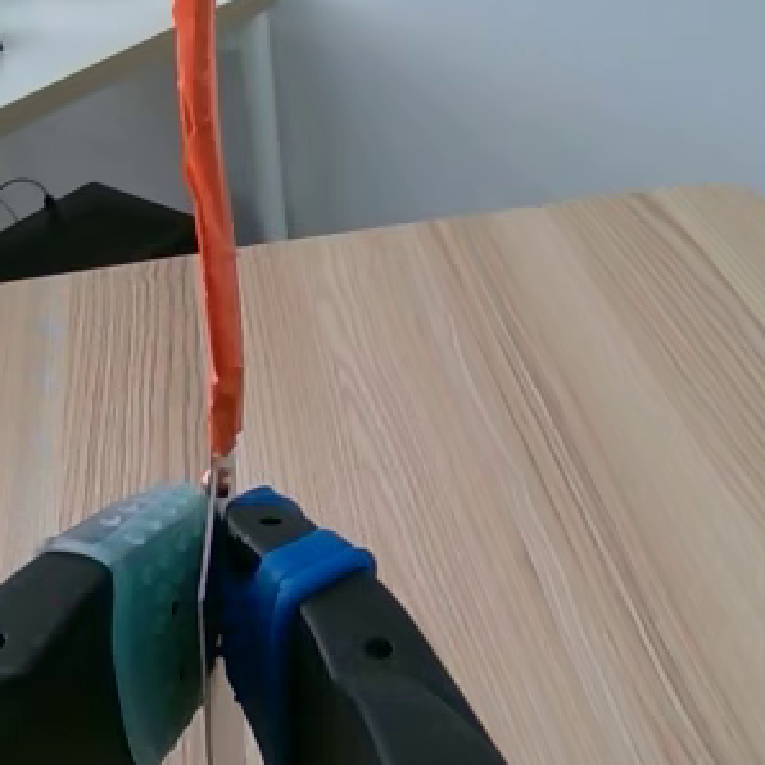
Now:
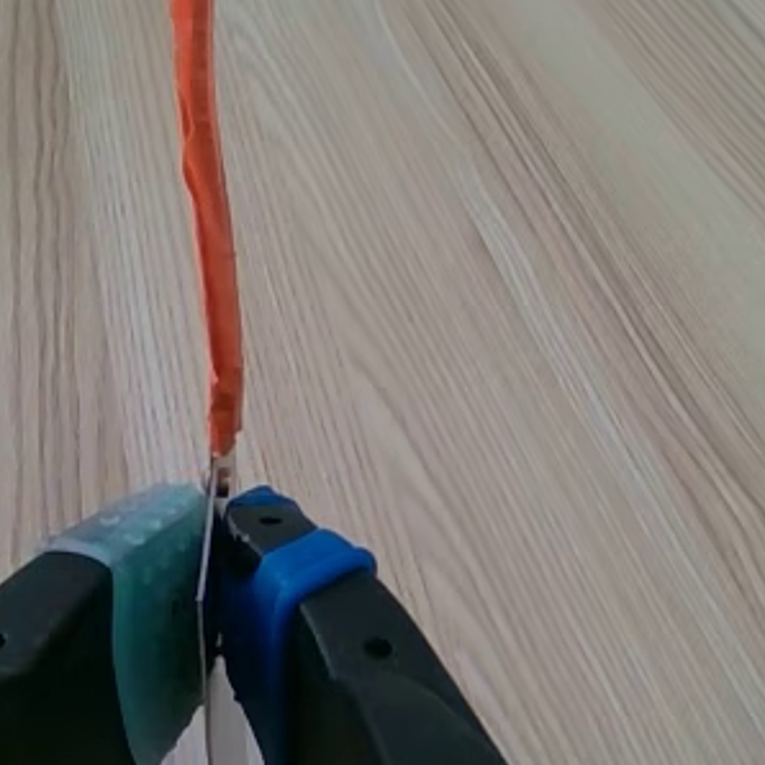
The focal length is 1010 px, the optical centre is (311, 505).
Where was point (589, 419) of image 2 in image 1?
[605, 719]
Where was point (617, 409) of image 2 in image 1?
[629, 710]
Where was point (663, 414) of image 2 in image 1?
[667, 714]
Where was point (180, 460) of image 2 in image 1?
hidden
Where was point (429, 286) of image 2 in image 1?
[484, 599]
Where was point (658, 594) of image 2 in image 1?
out of view
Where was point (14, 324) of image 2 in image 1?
hidden
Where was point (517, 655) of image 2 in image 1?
out of view
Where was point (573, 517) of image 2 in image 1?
out of view
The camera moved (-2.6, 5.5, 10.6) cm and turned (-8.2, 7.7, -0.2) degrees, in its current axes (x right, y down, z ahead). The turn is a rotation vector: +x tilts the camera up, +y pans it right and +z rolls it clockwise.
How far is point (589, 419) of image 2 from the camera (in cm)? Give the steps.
Same point in image 1: (605, 719)
Lens distortion: small
Without the rotation = (605, 719) rotated by (8.2, -7.7, 0.2) degrees = (458, 568)
Disparity in y = 568 - 419 = 149 px
Pixels from centre = 568 - 505 = 63 px
Depth = (focal length · move down - pixels from centre · move ahead) / disparity = (1010 · 5.5 - 63 · 10.6) / 149 = (5555 - 667.8) / 149 = 4887.2 / 149 = 32.8 cm
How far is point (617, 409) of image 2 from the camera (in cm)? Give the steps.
Same point in image 1: (629, 710)
Lens distortion: small
Without the rotation = (629, 710) rotated by (8.2, -7.7, 0.2) degrees = (480, 559)
Disparity in y = 559 - 409 = 150 px
Pixels from centre = 559 - 505 = 54 px
Depth = (focal length · move down - pixels from centre · move ahead) / disparity = (1010 · 5.5 - 54 · 10.6) / 150 = (5555 - 572.4) / 150 = 4982.6 / 150 = 33.2 cm
